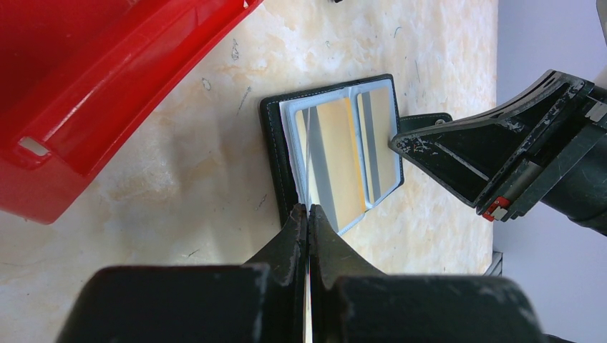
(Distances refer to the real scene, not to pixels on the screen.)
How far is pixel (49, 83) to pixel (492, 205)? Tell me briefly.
I'd say 23.7cm.
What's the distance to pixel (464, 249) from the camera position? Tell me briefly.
Around 47.7cm.
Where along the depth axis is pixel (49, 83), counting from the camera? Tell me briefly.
I'd say 7.7cm.
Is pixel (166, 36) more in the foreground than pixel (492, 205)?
yes
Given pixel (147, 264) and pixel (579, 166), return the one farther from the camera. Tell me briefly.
Pixel (579, 166), by depth.
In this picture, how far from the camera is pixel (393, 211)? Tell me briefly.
Its depth is about 29.7cm.
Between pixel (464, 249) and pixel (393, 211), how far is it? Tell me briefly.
I get 25.4cm.
